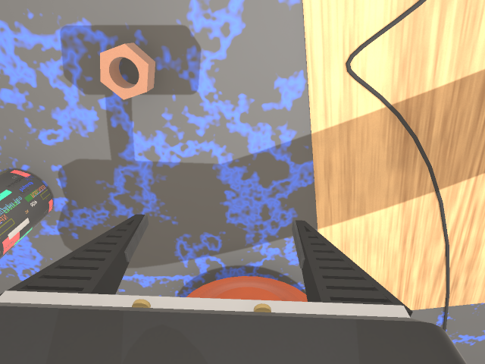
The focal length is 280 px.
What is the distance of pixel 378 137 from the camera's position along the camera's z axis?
0.228 metres

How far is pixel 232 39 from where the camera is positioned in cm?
19.6

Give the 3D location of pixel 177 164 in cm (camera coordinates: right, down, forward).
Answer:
(-5.6, -1.5, 24.3)

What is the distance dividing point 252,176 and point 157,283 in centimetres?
17.2

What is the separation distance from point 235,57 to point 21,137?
19.0 centimetres

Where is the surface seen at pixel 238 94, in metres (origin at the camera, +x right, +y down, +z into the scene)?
(-0.003, -0.067, 0.214)

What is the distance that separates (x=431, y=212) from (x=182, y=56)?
25.9 centimetres

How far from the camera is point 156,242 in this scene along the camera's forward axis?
0.285 metres

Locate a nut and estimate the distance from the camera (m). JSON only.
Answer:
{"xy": [114, 74], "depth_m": 0.199}

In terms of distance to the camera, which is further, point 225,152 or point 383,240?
point 383,240

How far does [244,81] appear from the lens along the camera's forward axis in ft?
0.687

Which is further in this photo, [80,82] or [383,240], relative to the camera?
[383,240]

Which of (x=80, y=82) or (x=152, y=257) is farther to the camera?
(x=152, y=257)

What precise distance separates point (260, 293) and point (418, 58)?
263mm

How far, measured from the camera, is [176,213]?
0.268 metres

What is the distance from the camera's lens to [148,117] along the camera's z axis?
0.223m

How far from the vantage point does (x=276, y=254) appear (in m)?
0.291

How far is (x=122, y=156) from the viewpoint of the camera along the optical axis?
0.240 metres
